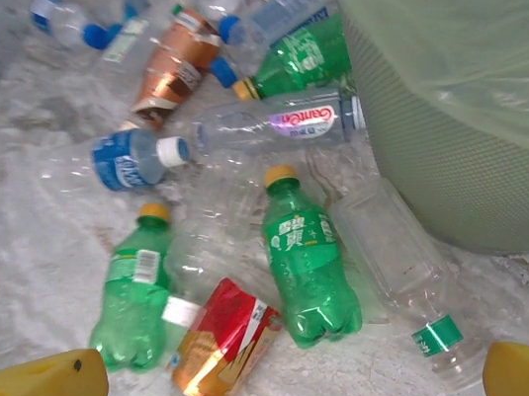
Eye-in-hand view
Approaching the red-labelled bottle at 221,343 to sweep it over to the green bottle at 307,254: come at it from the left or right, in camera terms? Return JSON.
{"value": "left"}
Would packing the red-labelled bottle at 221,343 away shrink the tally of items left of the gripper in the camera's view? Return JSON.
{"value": "yes"}
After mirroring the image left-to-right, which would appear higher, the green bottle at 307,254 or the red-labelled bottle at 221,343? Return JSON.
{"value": "the green bottle"}
